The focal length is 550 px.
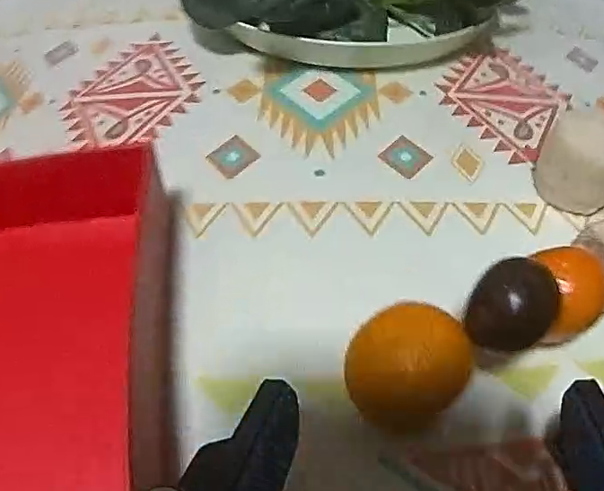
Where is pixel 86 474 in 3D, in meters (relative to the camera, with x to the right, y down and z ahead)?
(-0.067, 0.066, 0.146)

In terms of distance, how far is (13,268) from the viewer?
18.9 centimetres

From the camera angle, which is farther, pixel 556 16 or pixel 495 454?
pixel 556 16

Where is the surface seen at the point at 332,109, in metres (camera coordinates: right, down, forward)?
(0.012, -0.061, 0.244)

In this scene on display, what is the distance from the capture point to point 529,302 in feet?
0.431

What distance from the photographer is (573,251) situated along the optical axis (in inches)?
5.96

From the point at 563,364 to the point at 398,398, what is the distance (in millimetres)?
69

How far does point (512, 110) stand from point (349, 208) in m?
0.102

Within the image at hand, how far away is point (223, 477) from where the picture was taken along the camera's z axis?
8.8cm

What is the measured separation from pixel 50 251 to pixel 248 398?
0.308ft

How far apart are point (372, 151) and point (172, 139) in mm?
86

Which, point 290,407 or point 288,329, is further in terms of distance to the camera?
point 288,329

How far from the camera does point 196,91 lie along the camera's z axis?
253 millimetres

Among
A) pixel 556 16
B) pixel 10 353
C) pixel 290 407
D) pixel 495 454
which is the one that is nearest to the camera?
pixel 290 407

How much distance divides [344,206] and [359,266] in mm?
28

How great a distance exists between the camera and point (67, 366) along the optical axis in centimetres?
16.7

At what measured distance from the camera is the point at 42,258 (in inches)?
7.53

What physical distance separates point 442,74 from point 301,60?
0.233ft

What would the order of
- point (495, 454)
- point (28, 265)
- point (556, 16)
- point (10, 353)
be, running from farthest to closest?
point (556, 16), point (28, 265), point (10, 353), point (495, 454)

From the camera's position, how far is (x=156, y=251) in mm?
178

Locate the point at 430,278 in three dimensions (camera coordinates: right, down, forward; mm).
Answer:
(44, 12, 187)

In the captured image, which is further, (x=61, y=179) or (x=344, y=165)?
(x=344, y=165)

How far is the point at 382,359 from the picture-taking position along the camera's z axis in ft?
0.443
